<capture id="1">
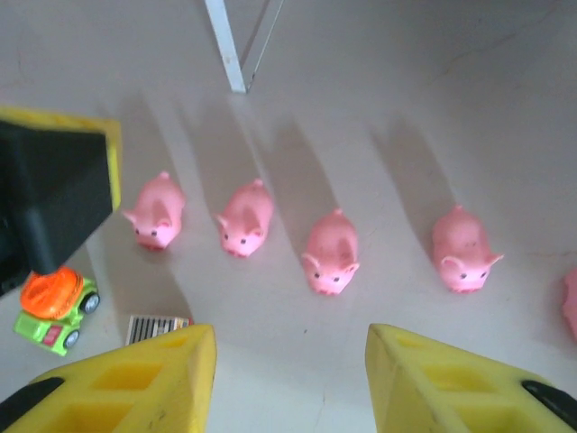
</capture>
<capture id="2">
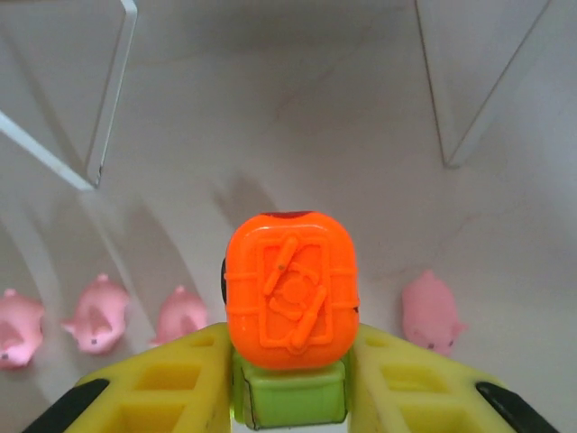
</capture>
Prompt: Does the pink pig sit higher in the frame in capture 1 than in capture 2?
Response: yes

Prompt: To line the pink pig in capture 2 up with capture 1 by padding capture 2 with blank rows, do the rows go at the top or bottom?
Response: bottom

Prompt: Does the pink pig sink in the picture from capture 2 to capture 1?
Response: no

